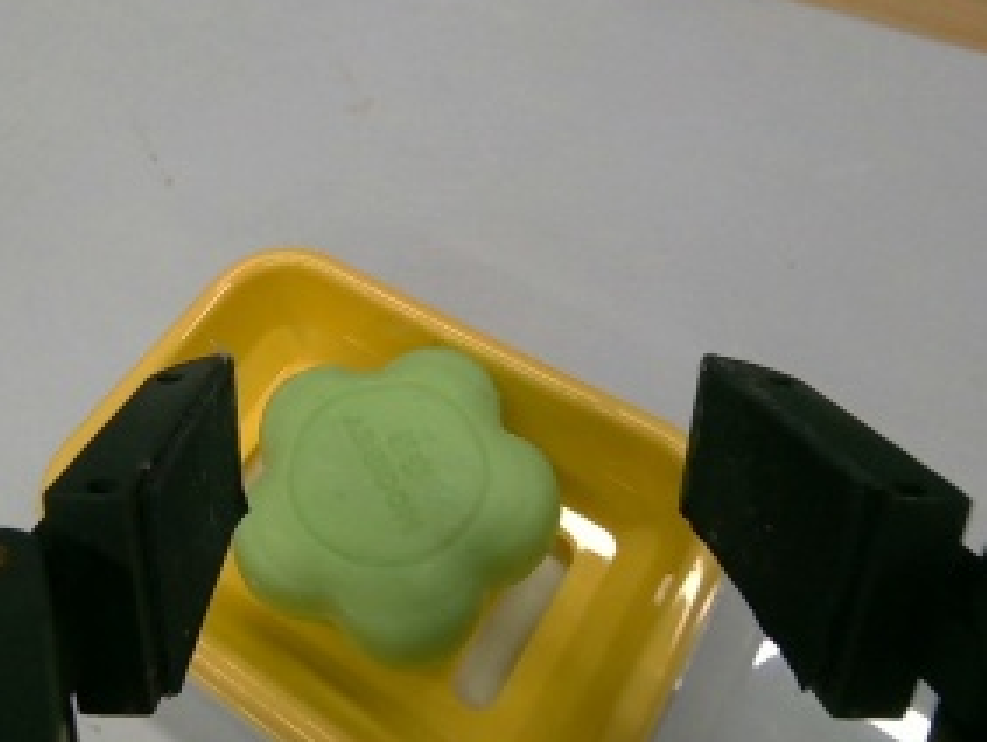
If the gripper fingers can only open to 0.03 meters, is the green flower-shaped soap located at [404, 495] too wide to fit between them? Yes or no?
Yes.
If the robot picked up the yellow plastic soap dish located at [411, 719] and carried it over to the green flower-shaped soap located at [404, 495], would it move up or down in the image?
Up.
